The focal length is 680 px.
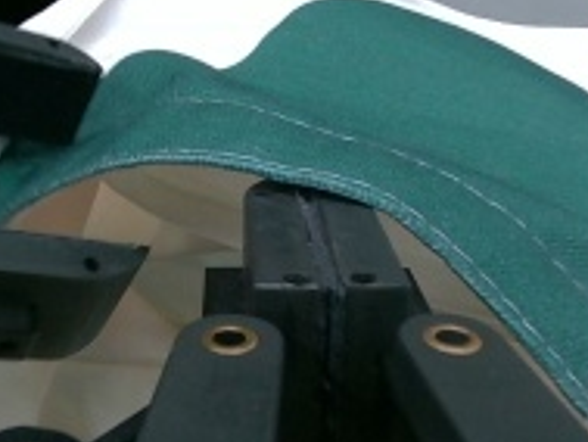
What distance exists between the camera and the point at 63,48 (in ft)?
0.45

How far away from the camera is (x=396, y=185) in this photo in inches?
4.40

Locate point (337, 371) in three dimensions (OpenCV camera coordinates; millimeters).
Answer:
(5, 17, 80)

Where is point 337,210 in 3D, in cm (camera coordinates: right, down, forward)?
(0.6, -0.2, 10.0)

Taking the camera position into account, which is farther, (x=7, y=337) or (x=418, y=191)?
(x=418, y=191)

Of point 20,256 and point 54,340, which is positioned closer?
point 20,256

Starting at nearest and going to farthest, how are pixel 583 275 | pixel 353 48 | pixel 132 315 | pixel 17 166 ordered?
pixel 583 275 < pixel 17 166 < pixel 353 48 < pixel 132 315

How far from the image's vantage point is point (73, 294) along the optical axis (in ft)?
0.28

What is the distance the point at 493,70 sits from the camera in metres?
0.18

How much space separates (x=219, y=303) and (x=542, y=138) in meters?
0.10

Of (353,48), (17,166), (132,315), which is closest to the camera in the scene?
(17,166)

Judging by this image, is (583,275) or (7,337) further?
(583,275)

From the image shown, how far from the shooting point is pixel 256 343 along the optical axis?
0.233 feet

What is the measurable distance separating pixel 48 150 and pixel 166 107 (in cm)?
3.5

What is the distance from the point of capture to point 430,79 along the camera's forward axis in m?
0.17

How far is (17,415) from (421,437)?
17.5 cm

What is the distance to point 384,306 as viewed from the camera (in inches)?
3.13

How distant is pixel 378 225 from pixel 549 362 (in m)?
0.03

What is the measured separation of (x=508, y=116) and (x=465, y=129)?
1.5 centimetres

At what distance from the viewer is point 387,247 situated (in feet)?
0.29

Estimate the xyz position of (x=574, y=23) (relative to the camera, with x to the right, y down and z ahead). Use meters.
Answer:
(0.573, -0.408, 1.415)

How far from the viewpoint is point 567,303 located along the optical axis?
0.10 m
